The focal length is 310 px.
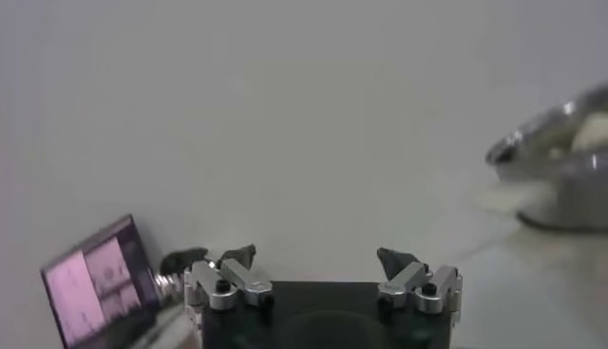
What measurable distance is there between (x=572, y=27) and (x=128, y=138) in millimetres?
1031

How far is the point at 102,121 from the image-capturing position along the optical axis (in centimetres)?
86.0

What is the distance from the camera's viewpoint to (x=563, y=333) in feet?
1.206

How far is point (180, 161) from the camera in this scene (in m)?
0.808

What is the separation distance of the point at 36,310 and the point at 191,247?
61.2 cm

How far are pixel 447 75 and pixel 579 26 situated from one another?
0.238 meters

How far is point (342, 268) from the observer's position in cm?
72.5

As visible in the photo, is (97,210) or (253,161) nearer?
(253,161)

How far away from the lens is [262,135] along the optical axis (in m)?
0.747

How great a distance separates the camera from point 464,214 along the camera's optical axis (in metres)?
0.654

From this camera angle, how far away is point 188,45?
0.778 m

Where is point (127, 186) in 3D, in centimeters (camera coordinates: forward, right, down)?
(85.5, -48.9, 2.9)

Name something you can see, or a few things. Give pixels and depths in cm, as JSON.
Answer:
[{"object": "lit screen", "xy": [96, 289], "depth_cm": 86.8}, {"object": "steamer", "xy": [560, 161], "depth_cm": 25.3}]

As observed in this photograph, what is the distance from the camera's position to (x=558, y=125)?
404mm

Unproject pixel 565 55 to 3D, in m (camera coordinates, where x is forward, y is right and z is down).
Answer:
(0.589, 0.495, -0.229)

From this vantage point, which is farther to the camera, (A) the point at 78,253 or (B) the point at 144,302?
(A) the point at 78,253

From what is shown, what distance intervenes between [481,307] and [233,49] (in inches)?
28.70
